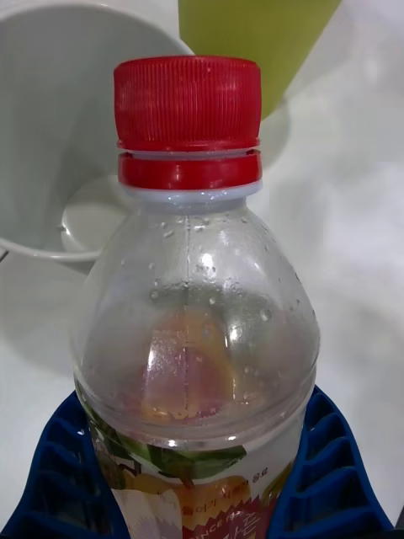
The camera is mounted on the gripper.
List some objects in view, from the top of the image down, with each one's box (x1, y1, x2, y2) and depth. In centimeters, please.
1. green cup: [178, 0, 341, 118]; 32.9 cm
2. white cup: [0, 0, 191, 263]; 41.9 cm

